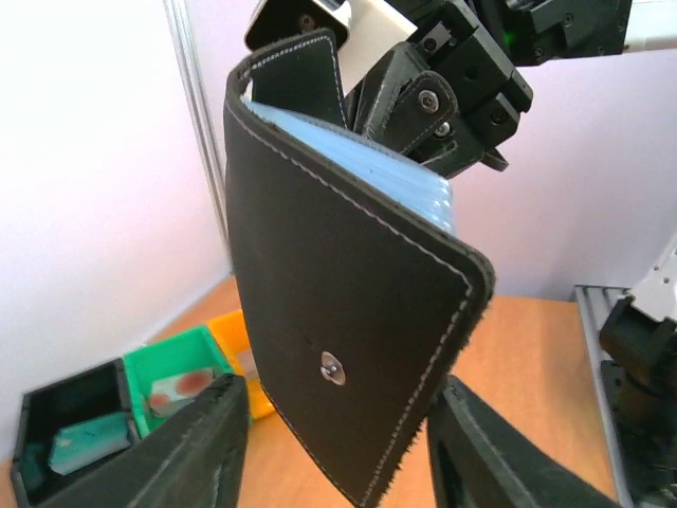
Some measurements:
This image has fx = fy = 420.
How far does the camera sit from pixel (63, 401), in centimeters?
55.2 centimetres.
Determine whether pixel (65, 324) is located at a distance greater than 100 centimetres from the camera. (yes/no)
No.
Along the viewing direction, how far away is pixel (114, 388), in centimeters?
57.8 centimetres.
How far apart are pixel (635, 477) and pixel (114, 388) in real space, point to point, in centimeters?
63.2 centimetres.
Please tell me the depth of pixel (629, 97) as seen from the camera. Measure in centimeters.
58.6 centimetres.
What distance is pixel (156, 53) from the camera at, in centimeters?
75.8 centimetres.
Estimate the distance that separates pixel (65, 324) and pixel (567, 459). Measure in centimeters.
69.9 centimetres.
